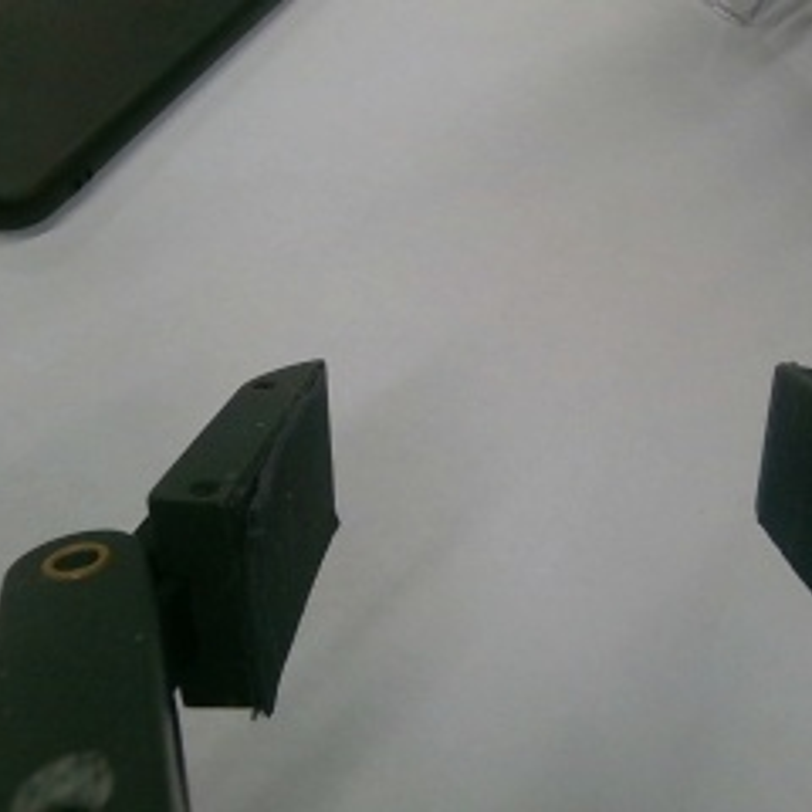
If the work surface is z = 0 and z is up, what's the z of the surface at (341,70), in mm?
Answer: about 0 mm
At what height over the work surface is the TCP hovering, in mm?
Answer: about 66 mm
